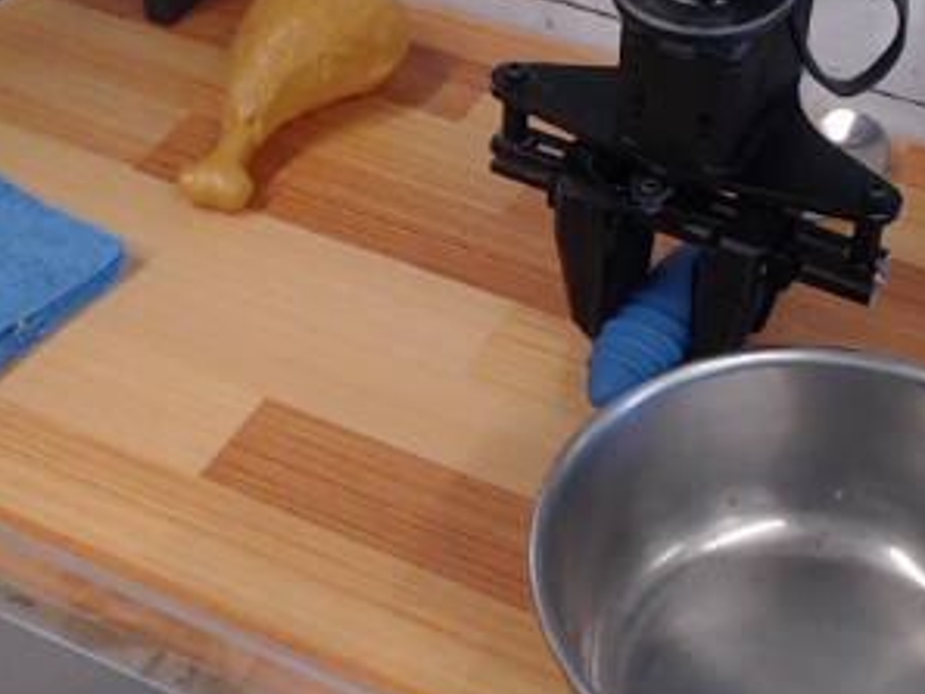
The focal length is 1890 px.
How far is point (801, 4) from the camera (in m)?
0.432
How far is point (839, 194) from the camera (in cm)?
42.6
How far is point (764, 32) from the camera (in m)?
0.399
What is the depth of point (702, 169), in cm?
43.0
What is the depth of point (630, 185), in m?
0.455
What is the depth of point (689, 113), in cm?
42.0
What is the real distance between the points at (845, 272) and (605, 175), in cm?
6.3
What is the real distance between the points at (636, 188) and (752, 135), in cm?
3.3
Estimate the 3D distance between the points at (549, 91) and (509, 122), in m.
0.017
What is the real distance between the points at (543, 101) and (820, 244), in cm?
7.3
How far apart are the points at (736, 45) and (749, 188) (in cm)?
4.1
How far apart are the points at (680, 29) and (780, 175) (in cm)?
5.1
